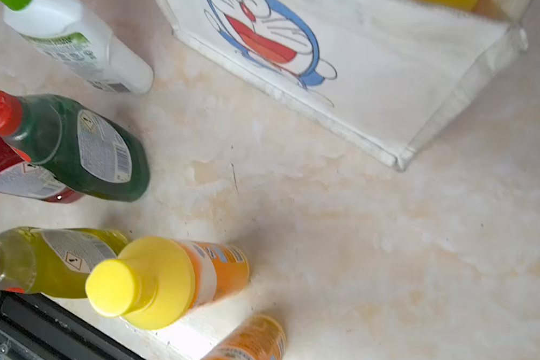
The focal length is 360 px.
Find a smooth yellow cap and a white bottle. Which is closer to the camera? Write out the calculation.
Smooth yellow cap: pixel (113, 281), depth ~ 18.3 cm
White bottle: pixel (45, 14), depth ~ 31.8 cm
Depths: 18.3 < 31.8
Closer: smooth yellow cap
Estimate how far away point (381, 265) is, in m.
0.38
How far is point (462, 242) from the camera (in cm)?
36.6
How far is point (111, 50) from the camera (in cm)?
37.7
